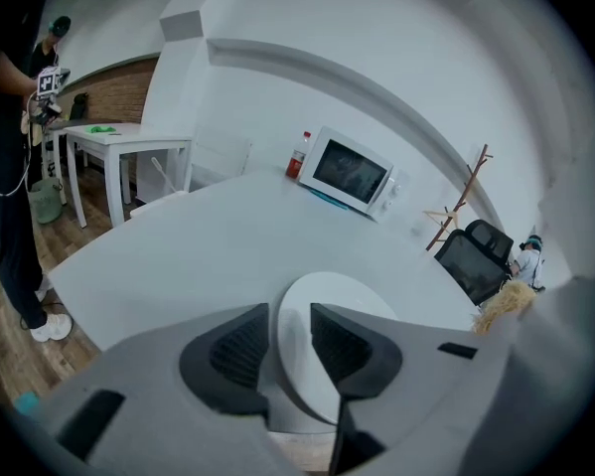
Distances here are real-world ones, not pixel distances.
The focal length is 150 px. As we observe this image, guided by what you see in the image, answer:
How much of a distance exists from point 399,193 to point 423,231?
910 millimetres

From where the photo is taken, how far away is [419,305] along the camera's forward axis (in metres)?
0.220

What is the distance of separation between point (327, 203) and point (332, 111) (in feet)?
2.449

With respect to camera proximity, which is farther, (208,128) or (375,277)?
(208,128)

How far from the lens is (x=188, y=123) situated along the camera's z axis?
2.553 feet

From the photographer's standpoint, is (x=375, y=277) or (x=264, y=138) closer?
(x=375, y=277)

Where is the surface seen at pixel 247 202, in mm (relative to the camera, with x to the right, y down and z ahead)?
(-94, -68, 270)

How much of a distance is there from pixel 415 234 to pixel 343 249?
1.304 metres

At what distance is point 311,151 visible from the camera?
52.3cm

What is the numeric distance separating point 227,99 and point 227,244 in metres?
1.212

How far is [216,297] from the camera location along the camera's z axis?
0.349 feet

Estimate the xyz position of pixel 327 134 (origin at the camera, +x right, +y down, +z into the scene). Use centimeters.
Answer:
(11.4, -38.4, 48.4)

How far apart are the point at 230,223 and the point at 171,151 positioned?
114.2 centimetres

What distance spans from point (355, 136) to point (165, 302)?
116.8 cm

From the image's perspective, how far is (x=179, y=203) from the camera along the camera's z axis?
0.175 metres

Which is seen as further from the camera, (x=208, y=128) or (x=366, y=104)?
(x=366, y=104)

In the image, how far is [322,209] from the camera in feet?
1.446

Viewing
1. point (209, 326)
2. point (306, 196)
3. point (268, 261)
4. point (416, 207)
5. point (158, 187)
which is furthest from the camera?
point (416, 207)

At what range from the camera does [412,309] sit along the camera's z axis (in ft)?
0.659

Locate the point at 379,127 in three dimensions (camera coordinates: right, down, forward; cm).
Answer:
(57.2, -74.7, 80.9)

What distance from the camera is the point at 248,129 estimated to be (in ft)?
2.814

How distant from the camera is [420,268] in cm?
39.3

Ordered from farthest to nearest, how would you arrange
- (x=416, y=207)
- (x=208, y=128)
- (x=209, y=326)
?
(x=416, y=207) → (x=208, y=128) → (x=209, y=326)
